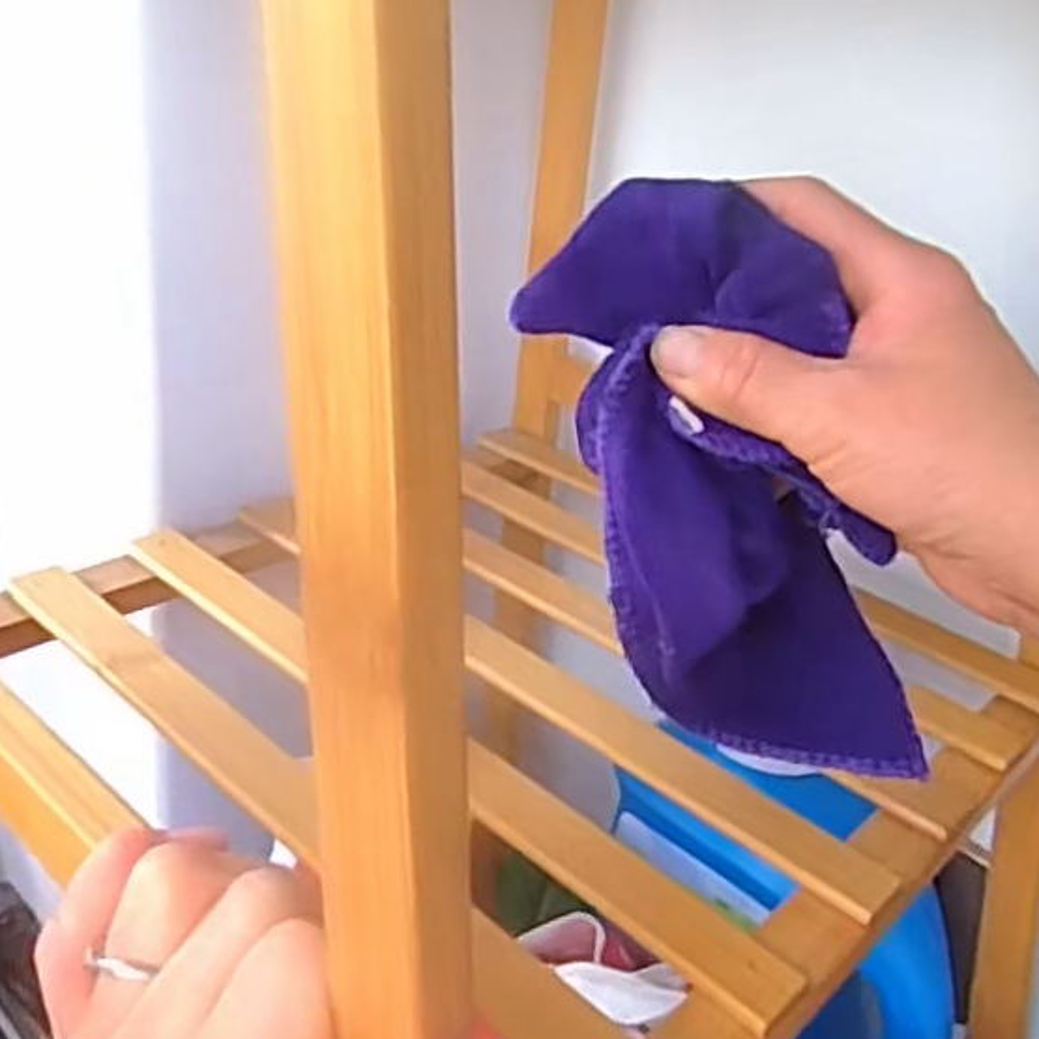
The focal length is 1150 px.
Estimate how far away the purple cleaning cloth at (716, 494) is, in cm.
31.9
